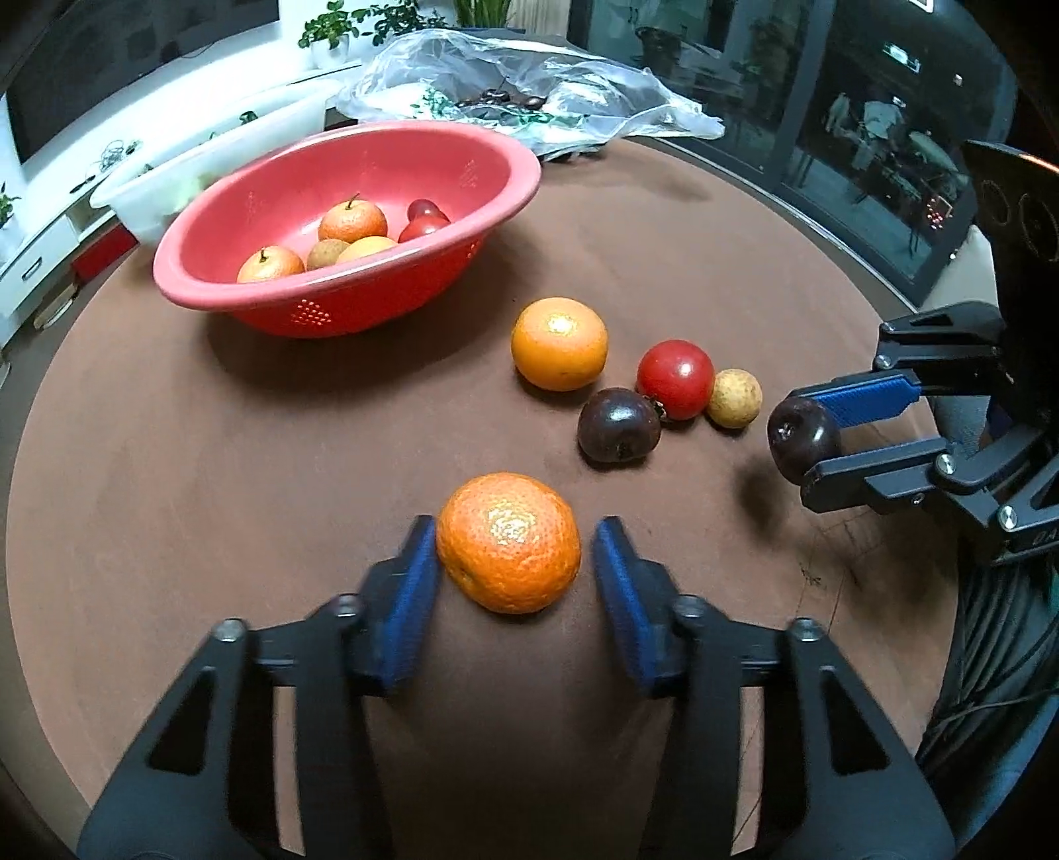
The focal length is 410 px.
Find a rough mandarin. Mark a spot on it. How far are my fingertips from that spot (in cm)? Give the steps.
Where the fingertips would meet: at (516, 529), depth: about 13.1 cm
Rough mandarin: at (508, 542), depth: about 9.6 cm
Ahead = object depth - fingertip depth = 9.6 - 13.1 = -3.5 cm
Right of the fingertips: about -0.2 cm
Down from the fingertips: about -0.6 cm
Distance = sqrt(ahead^2 + right^2 + down^2) = sqrt((-3.5)^2 + (-0.2)^2 + (-0.6)^2) = 3.6 cm
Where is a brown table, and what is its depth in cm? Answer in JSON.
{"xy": [198, 464], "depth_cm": 13.2}
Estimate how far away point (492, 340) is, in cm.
17.7
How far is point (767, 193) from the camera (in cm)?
156.4
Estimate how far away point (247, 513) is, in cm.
12.5
